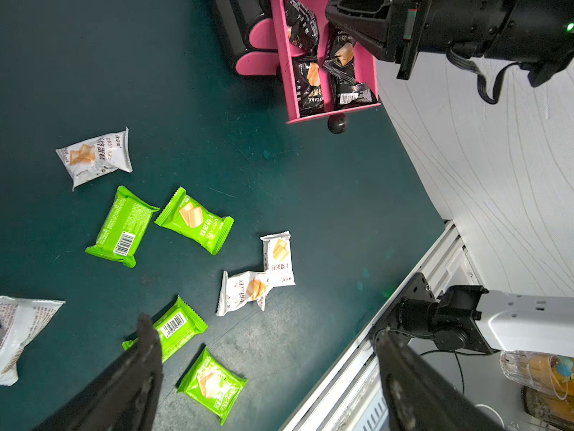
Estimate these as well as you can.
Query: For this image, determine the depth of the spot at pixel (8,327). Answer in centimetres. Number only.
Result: 19.9
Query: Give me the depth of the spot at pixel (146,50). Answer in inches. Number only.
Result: 13.2
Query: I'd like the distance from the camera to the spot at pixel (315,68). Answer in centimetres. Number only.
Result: 32.9
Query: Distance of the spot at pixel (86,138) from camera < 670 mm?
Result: yes
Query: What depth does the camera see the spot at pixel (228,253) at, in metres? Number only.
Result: 0.346
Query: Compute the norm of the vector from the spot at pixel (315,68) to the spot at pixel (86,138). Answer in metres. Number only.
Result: 0.307
